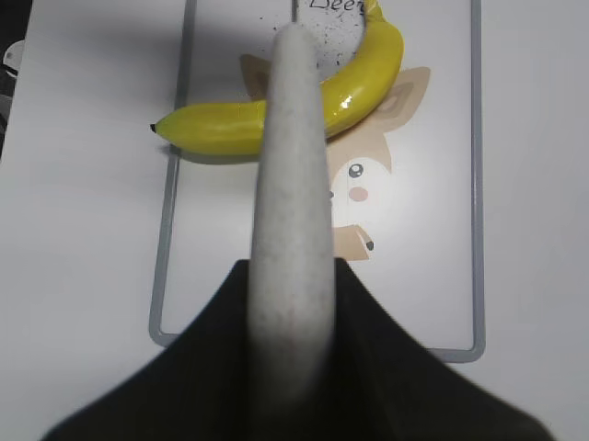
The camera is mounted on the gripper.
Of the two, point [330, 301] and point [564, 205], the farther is point [564, 205].
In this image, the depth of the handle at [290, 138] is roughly 0.109 metres.
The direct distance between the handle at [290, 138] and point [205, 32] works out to 0.267 metres.
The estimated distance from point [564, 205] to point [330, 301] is 0.289 metres.
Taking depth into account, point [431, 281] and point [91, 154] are 0.257 metres apart.
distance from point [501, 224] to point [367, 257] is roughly 0.097 metres
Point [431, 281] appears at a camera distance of 0.311 metres.
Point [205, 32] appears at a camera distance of 0.342 metres.
